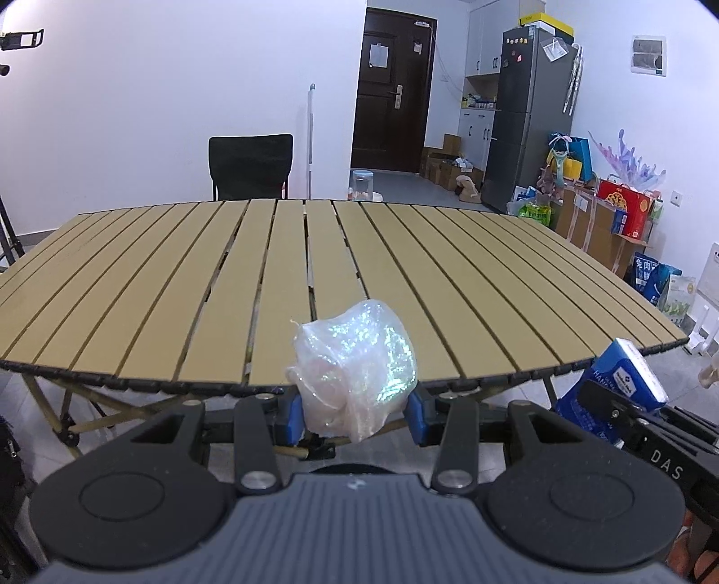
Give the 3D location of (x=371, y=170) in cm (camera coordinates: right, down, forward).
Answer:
(16.2, -163.9, 400.6)

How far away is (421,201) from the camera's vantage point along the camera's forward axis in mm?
2956

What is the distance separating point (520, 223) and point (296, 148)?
137.6 centimetres

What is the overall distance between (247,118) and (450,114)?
319.8 cm

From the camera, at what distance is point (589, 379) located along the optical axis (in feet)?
0.582

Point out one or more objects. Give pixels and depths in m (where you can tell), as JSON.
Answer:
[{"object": "dark door", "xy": [391, 89], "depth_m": 3.543}, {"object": "crumpled clear plastic wrapper", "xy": [357, 371]}, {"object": "black chair", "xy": [250, 165], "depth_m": 1.278}, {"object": "slatted table", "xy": [225, 287], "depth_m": 0.365}, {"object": "fridge", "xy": [530, 116], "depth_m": 2.200}]

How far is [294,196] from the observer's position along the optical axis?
1842mm

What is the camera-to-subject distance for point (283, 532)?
0.044 meters

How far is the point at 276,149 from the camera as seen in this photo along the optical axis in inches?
50.12

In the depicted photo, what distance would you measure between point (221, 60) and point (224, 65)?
0.041 m

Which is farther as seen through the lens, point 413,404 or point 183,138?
point 183,138

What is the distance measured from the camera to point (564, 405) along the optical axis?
203 millimetres

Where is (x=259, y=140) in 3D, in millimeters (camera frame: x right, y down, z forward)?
(-415, -667, 1240)

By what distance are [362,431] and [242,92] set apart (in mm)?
1896

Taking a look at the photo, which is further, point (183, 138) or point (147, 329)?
point (183, 138)

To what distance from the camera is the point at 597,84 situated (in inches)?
71.54

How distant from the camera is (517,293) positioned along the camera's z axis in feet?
1.364
